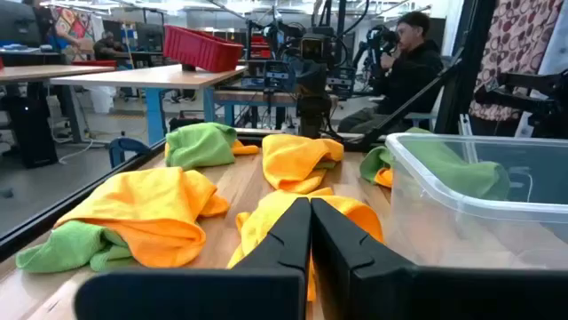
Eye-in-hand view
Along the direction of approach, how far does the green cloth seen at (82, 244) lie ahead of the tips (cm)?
17.6 cm in the pointing direction.

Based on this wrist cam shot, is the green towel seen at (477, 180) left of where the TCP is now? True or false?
false

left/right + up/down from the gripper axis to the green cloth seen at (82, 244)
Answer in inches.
To line the gripper up with the green cloth seen at (82, 244) in its own frame, it should move 9.6 in left and 5.6 in down.

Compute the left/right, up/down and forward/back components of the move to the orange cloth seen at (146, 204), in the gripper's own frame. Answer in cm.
Go 20.6 cm left, 13.6 cm down and 26.0 cm forward.

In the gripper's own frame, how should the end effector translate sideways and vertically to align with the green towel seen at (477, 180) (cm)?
In gripper coordinates, pointing the fingers straight at the green towel seen at (477, 180) calls for a shift of 22.6 cm right and 8.6 cm down.

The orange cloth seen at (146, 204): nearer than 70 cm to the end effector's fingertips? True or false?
true

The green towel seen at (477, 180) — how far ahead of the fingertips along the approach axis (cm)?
Approx. 22.7 cm.

